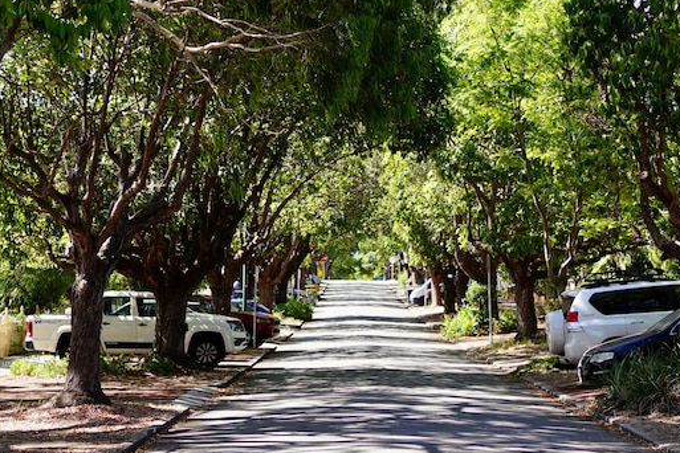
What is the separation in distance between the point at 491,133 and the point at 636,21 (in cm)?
1271

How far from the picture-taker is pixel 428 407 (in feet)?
63.8

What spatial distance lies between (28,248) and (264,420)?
47.1ft

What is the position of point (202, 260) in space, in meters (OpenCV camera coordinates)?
(-3.19, 0.78, 28.22)

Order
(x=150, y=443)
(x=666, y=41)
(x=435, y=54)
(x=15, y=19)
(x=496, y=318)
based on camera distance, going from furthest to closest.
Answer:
(x=496, y=318), (x=435, y=54), (x=150, y=443), (x=666, y=41), (x=15, y=19)

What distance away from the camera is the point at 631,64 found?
1553cm

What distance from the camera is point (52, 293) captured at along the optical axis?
39912mm

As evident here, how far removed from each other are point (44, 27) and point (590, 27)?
10.1m

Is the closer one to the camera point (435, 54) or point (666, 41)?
point (666, 41)

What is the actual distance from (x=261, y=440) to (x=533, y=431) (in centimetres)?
373

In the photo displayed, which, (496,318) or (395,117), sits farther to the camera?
(496,318)

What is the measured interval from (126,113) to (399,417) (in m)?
7.85

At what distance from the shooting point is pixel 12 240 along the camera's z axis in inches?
1118

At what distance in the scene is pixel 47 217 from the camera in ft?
92.1

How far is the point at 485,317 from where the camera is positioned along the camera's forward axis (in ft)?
151

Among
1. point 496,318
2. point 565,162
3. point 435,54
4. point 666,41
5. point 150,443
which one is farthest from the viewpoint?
point 496,318

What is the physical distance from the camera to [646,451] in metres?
14.6

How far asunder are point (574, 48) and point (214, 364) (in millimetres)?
14333

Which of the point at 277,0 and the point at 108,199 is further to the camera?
the point at 108,199

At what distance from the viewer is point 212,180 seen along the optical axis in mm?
28265

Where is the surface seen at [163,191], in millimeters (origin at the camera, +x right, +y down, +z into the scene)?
(-3113, -620, 21527)

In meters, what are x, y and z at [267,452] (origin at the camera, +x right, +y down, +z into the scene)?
(-0.85, 2.63, 14.14)

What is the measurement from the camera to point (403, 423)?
17.0 meters
